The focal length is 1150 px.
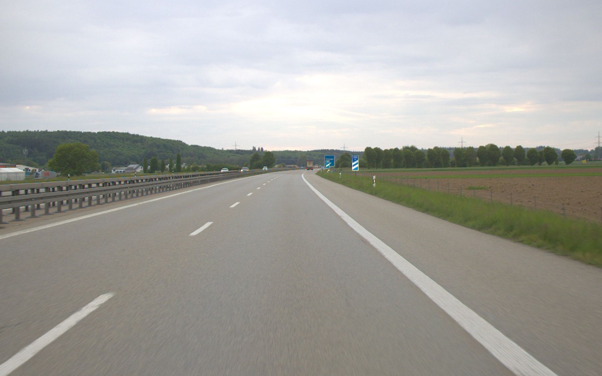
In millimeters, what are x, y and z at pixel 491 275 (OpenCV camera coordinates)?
(2719, 1235, 16415)

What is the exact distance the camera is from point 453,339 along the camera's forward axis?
10.2 m

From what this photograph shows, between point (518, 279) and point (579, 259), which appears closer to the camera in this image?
point (518, 279)

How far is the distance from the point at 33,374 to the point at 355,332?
11.1ft

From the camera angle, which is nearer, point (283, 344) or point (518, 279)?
point (283, 344)

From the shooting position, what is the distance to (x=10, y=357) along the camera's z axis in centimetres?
905

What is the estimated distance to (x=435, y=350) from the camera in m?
9.68

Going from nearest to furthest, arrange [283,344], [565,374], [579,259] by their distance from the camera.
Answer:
[565,374] < [283,344] < [579,259]

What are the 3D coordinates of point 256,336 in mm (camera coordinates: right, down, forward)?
(-401, 1329, 10332)

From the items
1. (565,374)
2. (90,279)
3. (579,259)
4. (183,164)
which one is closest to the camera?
(565,374)

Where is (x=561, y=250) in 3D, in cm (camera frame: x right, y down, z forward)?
(474, 114, 2091)

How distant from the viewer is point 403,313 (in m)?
12.0

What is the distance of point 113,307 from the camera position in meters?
12.3

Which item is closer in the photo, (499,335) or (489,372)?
(489,372)

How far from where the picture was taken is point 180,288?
1420 centimetres

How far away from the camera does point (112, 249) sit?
2040 cm

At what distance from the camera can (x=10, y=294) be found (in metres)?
13.5

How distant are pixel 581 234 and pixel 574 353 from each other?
1136 centimetres

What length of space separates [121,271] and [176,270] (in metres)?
0.79

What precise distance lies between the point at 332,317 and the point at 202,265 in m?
6.07

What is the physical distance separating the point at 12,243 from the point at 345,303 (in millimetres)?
10898

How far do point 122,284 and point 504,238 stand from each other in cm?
1250

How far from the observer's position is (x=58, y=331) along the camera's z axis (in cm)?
1045
